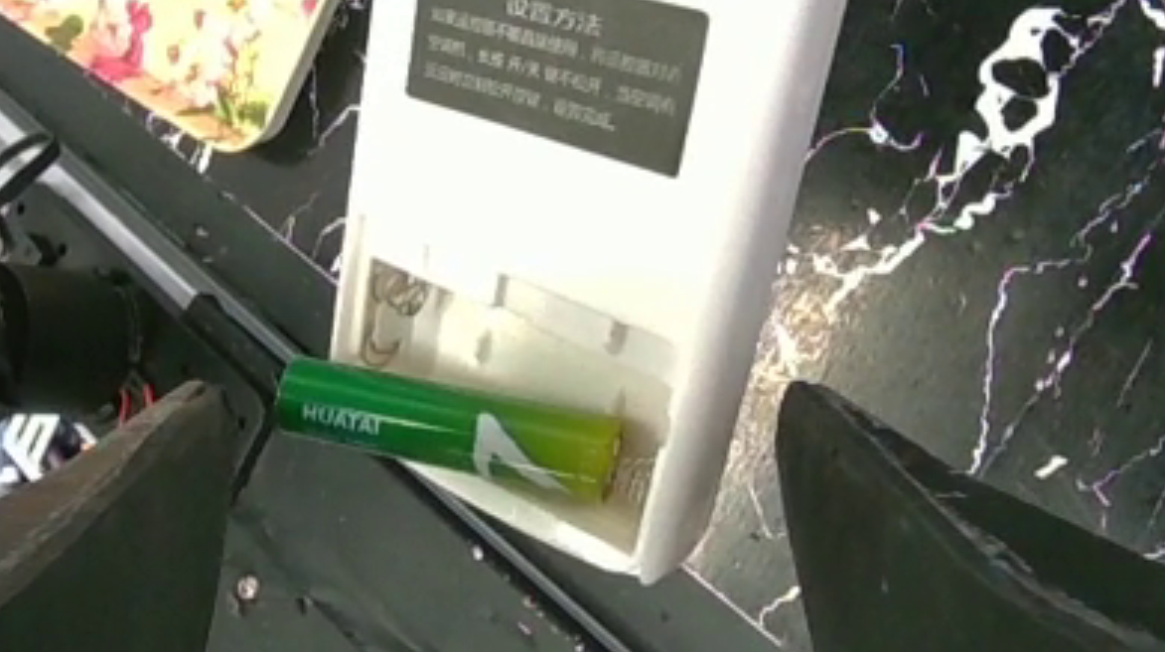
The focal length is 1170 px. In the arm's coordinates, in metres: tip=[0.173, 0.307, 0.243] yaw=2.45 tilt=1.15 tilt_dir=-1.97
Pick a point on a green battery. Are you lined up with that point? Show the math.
Green battery: pixel (516, 445)
Where the gripper would land if lowered vertically: (510, 417)
Offset right in the image ≈ 0.007 m
Offset up in the image ≈ -0.005 m
Image right, in the arm's axes = (cos(yaw), sin(yaw)) = (cos(2.45), sin(2.45)) = (-0.770, 0.638)
Image up, in the arm's axes = (-sin(yaw), cos(yaw)) = (-0.638, -0.770)
Move = offset right · image right + offset up · image up = 0.007 · (-0.770, 0.638) + (-0.005) · (-0.638, -0.770) = (-0.002, 0.008) m
Goal = tip + move = (0.173, 0.307) + (-0.002, 0.008) = (0.171, 0.315) m
Distance to move = √((-0.002)² + 0.008²) = 0.008 m
Lined up (within 0.02 m)? 0.008 < 0.02, so yes
